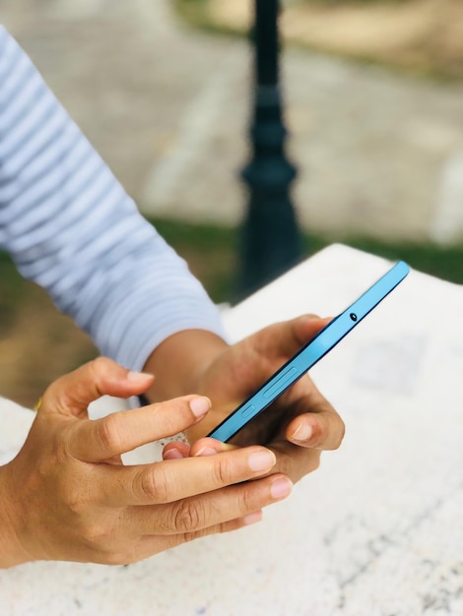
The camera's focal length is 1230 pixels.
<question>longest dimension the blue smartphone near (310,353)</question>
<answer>Roughly 13.2 cm at its longest.</answer>
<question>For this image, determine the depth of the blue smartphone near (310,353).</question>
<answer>The camera is 62.4 cm from the blue smartphone near (310,353).</answer>
